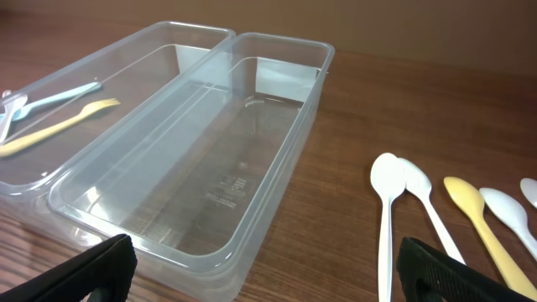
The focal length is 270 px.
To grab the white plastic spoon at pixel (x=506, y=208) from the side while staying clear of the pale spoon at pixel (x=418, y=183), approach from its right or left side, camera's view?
right
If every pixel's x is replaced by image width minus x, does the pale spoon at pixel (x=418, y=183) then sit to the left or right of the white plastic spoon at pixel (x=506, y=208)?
right
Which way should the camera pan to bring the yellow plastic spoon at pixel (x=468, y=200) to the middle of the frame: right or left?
right
